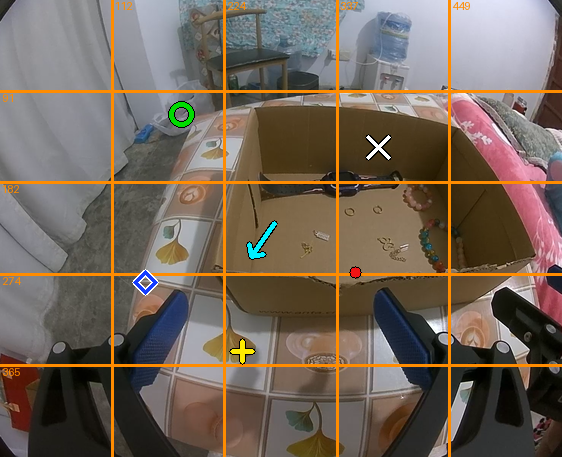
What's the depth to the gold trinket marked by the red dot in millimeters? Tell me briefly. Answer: Roughly 250 millimetres from the viewpoint.
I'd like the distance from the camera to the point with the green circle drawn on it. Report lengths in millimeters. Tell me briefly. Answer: About 1205 millimetres from the camera.
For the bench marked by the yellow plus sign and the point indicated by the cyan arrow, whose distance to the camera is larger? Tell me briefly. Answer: Farther: the point indicated by the cyan arrow
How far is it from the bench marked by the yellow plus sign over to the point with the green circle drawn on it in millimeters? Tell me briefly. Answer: approx 1404 millimetres
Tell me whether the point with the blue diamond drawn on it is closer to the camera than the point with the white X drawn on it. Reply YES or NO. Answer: YES
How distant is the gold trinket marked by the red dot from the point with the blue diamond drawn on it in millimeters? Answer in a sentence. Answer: They're about 255 millimetres apart.
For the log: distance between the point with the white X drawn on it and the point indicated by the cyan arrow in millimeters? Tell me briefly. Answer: About 226 millimetres, straight-line.
